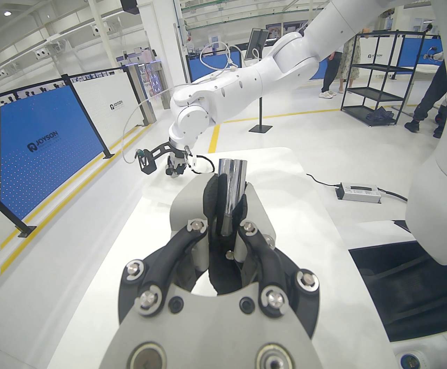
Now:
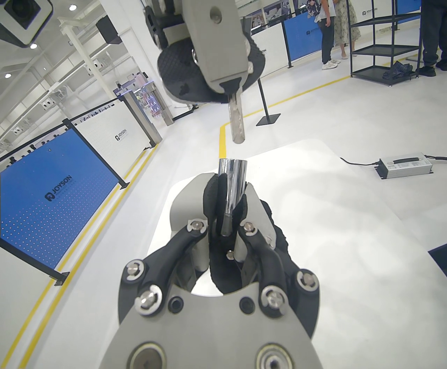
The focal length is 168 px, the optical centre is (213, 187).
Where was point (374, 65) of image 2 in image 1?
[363, 105]
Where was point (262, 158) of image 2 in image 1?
[245, 153]
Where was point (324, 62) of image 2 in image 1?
[322, 90]
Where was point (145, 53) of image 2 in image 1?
[160, 31]
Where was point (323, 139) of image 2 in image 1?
[302, 157]
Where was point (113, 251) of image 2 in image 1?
[86, 214]
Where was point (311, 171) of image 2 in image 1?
[278, 169]
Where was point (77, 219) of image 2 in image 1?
[54, 176]
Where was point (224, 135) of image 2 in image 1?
[218, 132]
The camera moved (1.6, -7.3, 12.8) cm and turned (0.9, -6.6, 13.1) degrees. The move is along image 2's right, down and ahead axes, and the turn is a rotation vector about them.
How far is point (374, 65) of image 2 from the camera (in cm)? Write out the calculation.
In image 1: (363, 105)
Lens distortion: too large to triangulate
Estimated depth ≈ 220.9 cm
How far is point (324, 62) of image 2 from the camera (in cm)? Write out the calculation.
In image 1: (322, 90)
Lens distortion: too large to triangulate
Estimated depth ≈ 315.2 cm
